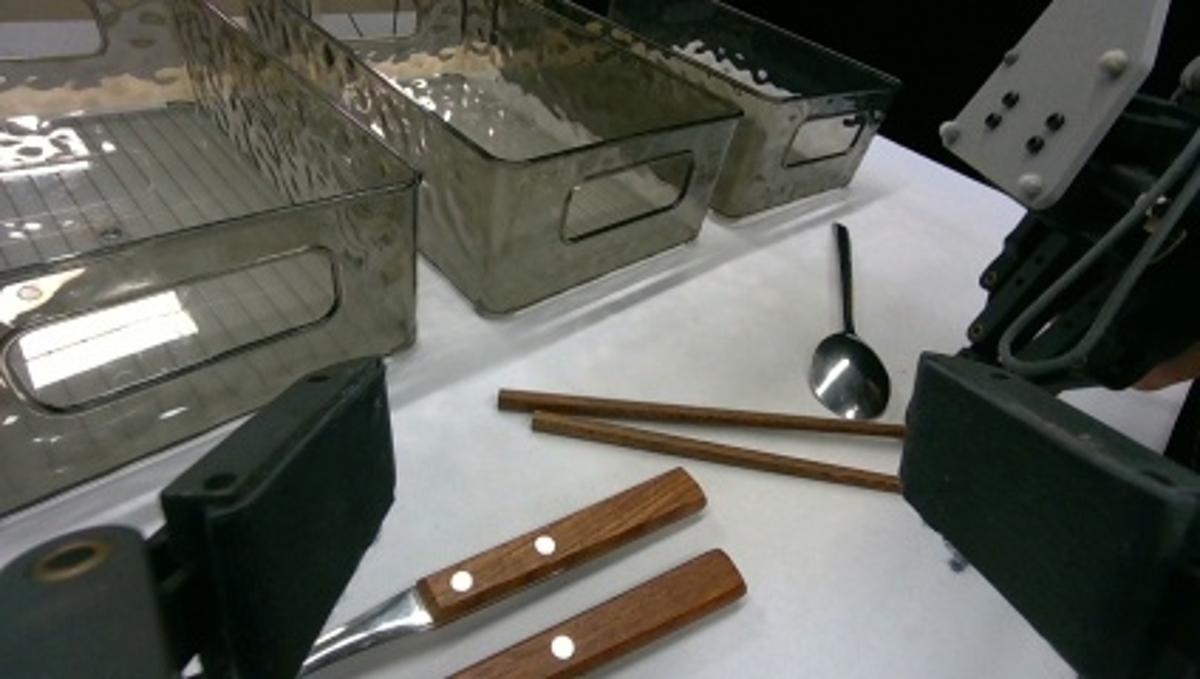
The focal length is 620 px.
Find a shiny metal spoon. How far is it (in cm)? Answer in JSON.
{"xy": [847, 374], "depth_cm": 28.4}
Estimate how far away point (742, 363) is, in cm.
28.0
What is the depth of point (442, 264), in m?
0.280
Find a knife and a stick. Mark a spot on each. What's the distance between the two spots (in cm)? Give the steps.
Knife: pixel (493, 572), depth ≈ 17.4 cm
Stick: pixel (553, 422), depth ≈ 22.8 cm
Gap across the image ≈ 3.8 cm
Depth gap = 22.8 − 17.4 = 5.4 cm
Straight-line distance = √(gap across the image² + depth gap²) = √(3.8² + 5.4²) = 6.6 cm
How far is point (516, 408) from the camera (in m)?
0.235
